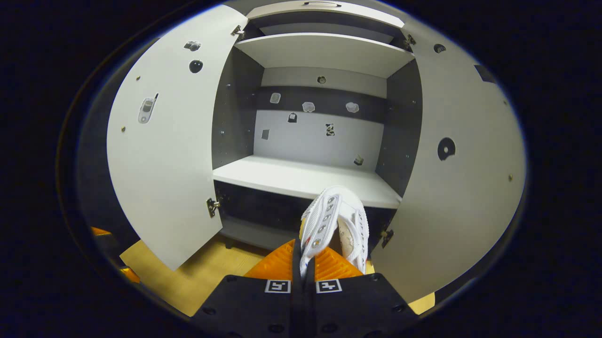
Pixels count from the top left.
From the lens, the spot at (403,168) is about 313 mm away.
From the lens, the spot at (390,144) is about 405 mm away.
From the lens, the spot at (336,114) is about 494 mm away.
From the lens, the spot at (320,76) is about 453 mm away.
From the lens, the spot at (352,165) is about 541 mm away.
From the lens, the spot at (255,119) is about 543 mm away.
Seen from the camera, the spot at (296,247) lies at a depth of 117 mm.
